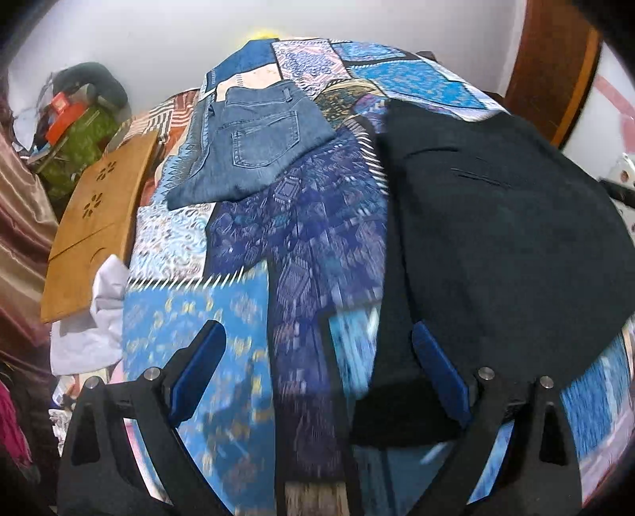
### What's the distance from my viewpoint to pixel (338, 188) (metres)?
0.200 metres

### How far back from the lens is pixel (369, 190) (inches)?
7.4 inches

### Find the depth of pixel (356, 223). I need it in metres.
0.171 metres

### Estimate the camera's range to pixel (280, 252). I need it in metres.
0.199 metres

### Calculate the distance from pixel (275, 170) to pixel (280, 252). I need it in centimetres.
14.5 centimetres

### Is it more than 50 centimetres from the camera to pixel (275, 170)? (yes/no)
no

